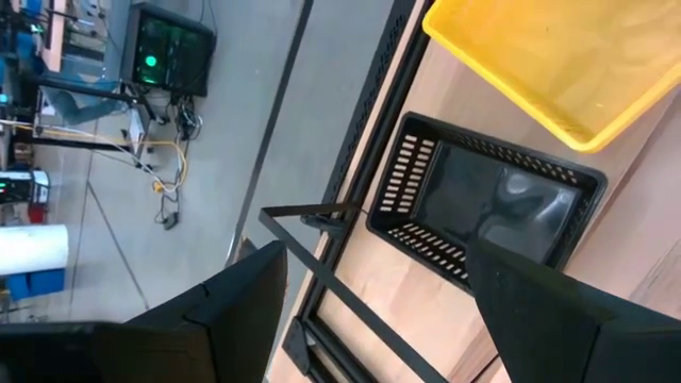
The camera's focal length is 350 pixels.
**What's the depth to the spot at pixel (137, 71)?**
Approximately 7.4 ft

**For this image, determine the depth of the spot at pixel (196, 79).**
Approximately 8.2 ft

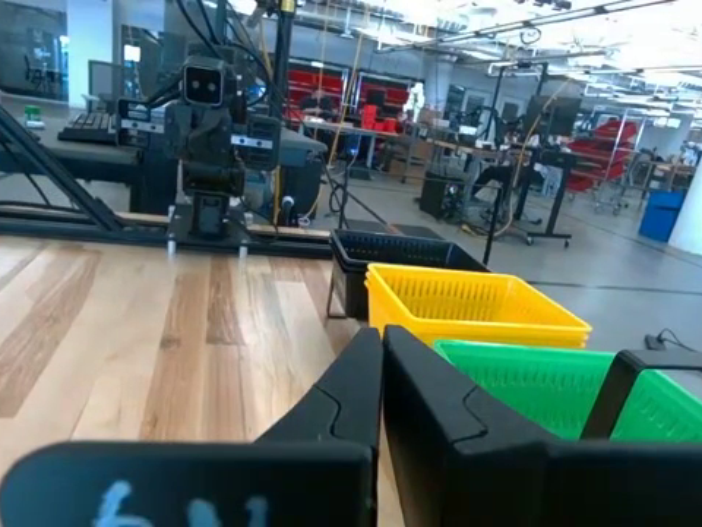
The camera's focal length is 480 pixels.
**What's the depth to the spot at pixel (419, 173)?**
Approximately 14.7 ft

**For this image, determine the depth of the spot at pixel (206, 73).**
Approximately 1.8 ft

